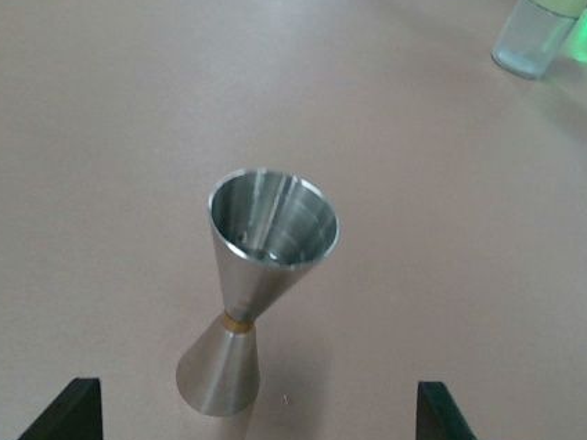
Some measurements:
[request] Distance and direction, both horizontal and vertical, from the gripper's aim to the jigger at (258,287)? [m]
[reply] Approximately 0.003 meters to the left and 0.026 meters up.
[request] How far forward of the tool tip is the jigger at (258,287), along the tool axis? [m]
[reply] Still 0.025 meters.
